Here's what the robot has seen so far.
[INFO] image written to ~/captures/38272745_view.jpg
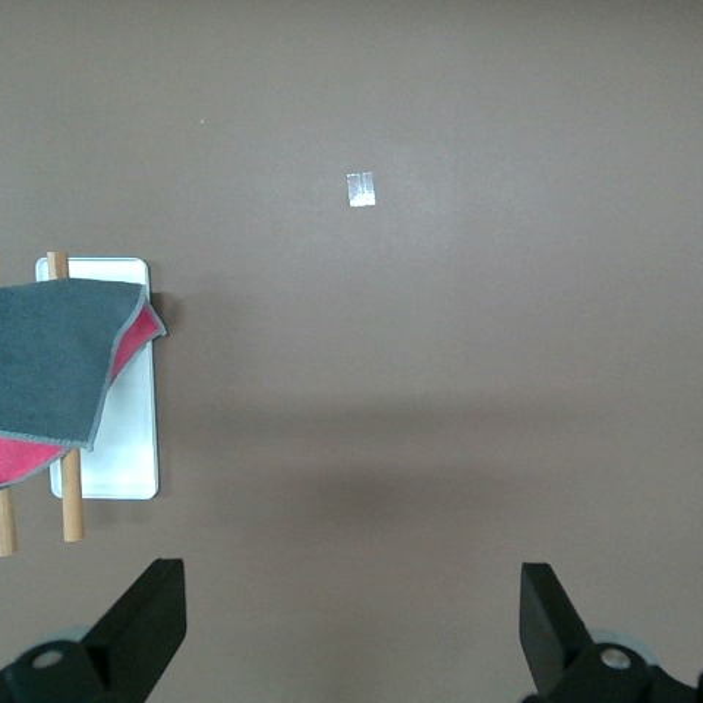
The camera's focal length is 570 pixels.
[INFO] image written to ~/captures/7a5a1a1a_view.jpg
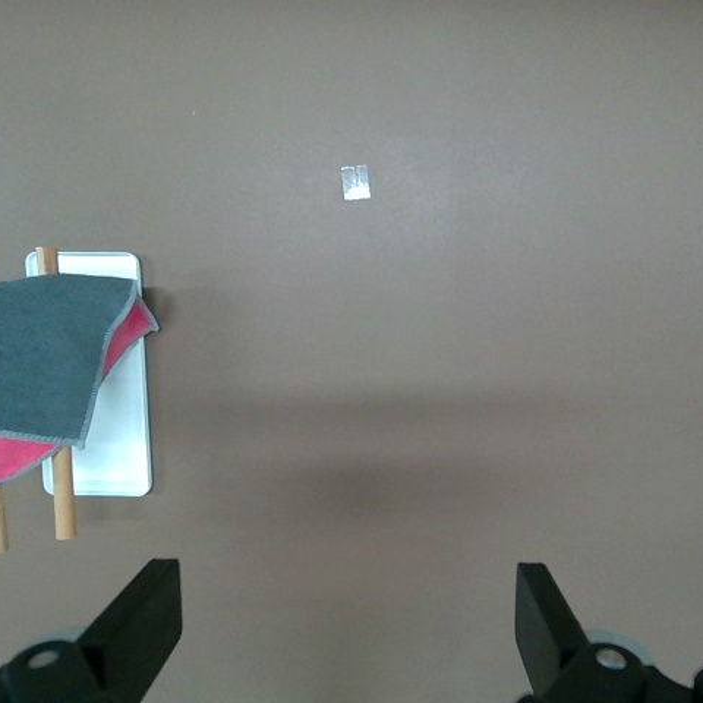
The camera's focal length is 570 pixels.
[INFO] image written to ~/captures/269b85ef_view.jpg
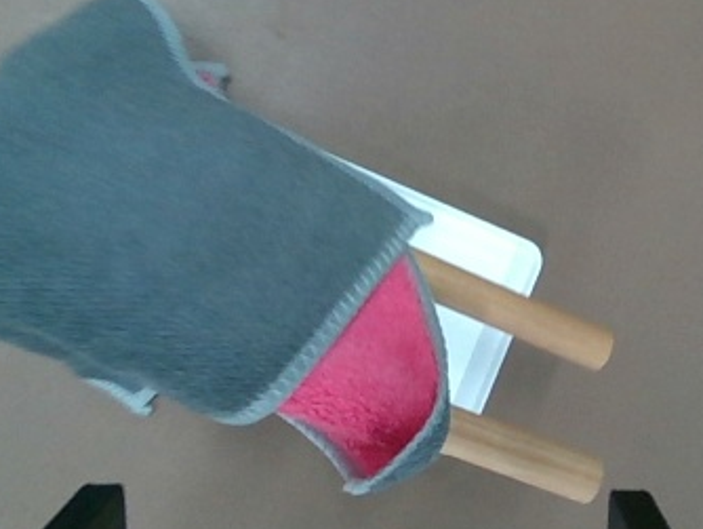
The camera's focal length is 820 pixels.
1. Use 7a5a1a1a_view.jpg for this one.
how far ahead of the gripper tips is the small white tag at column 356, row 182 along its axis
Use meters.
0.383m
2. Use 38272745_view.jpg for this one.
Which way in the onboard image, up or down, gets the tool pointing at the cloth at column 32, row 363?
up
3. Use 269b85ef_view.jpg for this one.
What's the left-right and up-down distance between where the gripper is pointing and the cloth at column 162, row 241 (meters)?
0.062m left, then 0.044m up
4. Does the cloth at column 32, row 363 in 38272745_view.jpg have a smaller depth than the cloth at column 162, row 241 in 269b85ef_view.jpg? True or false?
false
